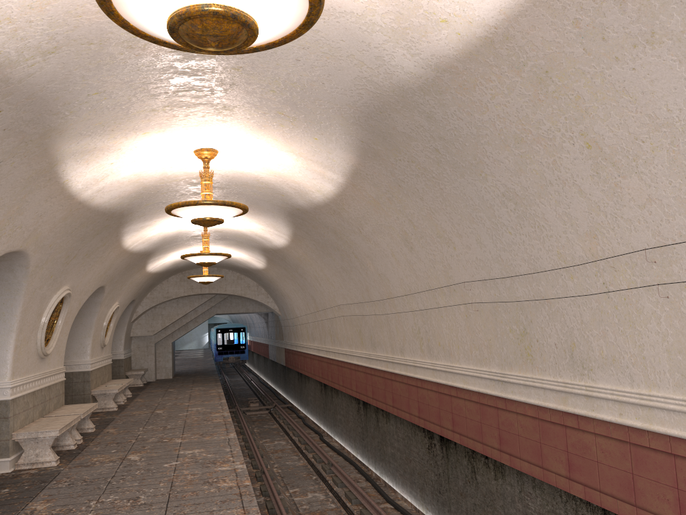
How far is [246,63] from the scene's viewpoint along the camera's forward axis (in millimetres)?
4981

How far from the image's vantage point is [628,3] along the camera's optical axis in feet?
9.44

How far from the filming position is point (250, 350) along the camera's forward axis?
39.0m

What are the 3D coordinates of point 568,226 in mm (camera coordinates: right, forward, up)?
(1677, 4421, 232)

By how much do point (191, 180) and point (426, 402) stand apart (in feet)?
15.2

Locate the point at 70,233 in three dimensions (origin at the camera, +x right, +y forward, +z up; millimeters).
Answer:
(-3803, 8297, 341)

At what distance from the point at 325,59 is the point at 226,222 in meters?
7.99

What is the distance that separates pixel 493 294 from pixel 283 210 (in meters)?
5.01

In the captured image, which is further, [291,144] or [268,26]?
[291,144]

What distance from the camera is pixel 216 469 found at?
25.2 feet

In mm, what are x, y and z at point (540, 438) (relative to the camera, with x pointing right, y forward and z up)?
(1790, 5389, -1638)

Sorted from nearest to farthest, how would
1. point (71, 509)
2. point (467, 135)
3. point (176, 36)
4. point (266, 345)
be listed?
point (176, 36), point (467, 135), point (71, 509), point (266, 345)

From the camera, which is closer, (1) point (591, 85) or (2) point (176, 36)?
(2) point (176, 36)

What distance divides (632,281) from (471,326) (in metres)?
2.70

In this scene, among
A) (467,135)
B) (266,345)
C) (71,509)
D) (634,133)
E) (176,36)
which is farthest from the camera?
(266,345)

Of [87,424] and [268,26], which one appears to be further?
[87,424]

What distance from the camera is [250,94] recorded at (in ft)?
18.5

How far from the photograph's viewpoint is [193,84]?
5.35 metres

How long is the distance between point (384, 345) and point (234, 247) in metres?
7.00

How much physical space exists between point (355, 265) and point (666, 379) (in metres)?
6.37

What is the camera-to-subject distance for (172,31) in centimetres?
260

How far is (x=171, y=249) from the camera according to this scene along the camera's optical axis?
15084mm

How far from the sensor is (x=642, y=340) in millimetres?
4045
